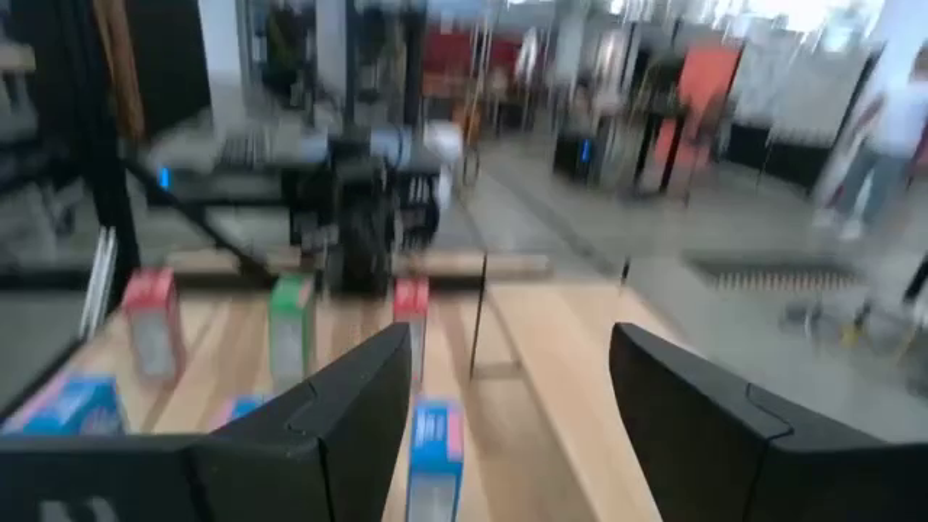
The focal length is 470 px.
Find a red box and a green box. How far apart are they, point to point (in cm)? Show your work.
Red box: at (411, 292), depth ≈ 61.1 cm
Green box: at (292, 309), depth ≈ 56.2 cm
Gap across the image ≈ 13.8 cm
Depth gap = 61.1 - 56.2 = 4.9 cm
Total distance = √(gap across the image² + depth gap²) = √(13.8² + 4.9²) = 14.6 cm
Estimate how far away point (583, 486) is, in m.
0.325
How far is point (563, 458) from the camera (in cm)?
35.4
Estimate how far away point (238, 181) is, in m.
1.166
